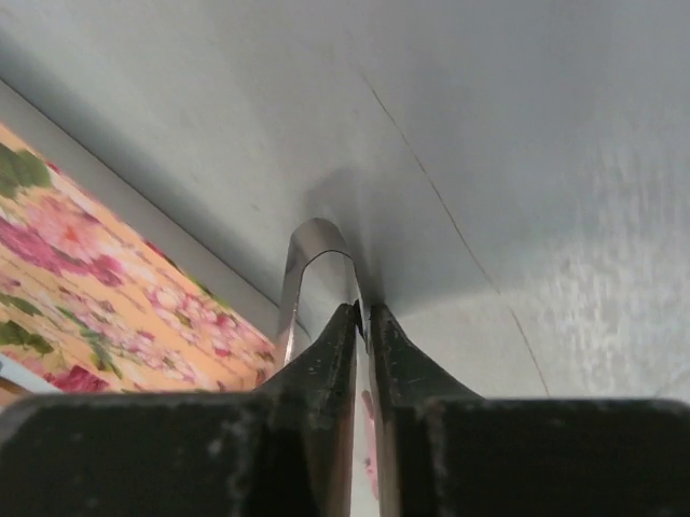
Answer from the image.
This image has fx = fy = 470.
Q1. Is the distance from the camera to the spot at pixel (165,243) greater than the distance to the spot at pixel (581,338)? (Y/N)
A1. Y

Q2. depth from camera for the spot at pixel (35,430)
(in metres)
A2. 0.034 meters

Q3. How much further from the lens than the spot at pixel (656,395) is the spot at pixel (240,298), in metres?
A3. 0.031 meters

